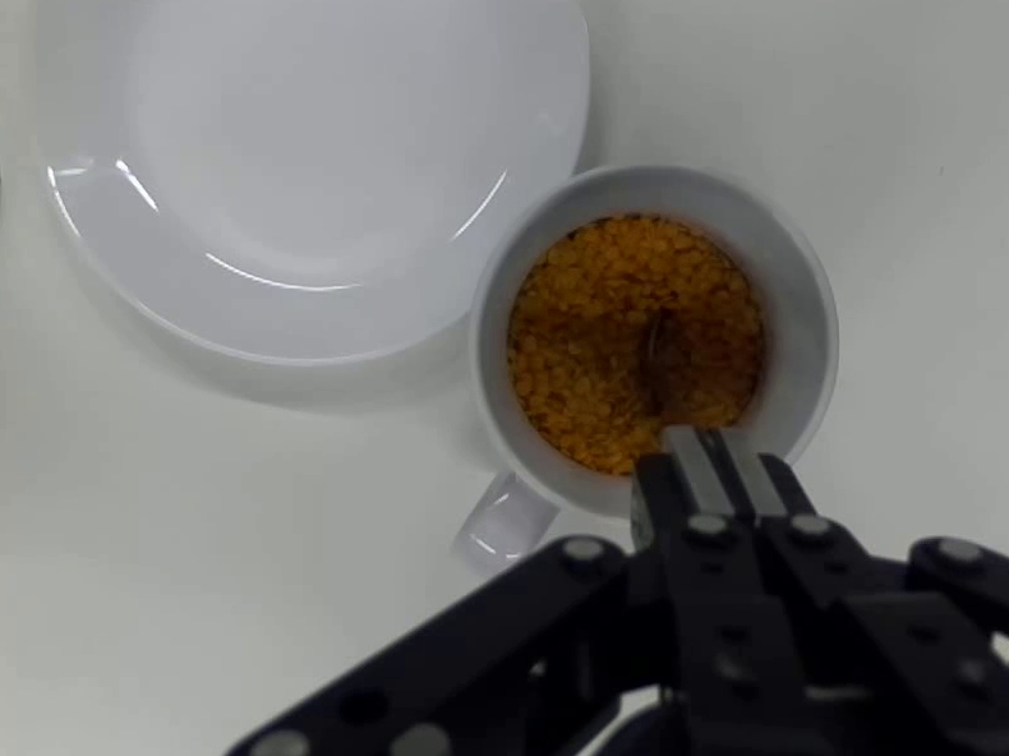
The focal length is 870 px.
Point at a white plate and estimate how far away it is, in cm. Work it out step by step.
Pixel: (312, 75)
Endpoints: (38, 142), (580, 142)
Span in the image = 580 - 38 = 542 px
Physical span ≈ 18.5 cm
Distance from the camera = focal length * physical span / span in the image = 870 * 18.5 / 542 = 29.7 cm
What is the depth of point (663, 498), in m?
0.14
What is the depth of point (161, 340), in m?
0.31
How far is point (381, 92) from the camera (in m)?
0.30
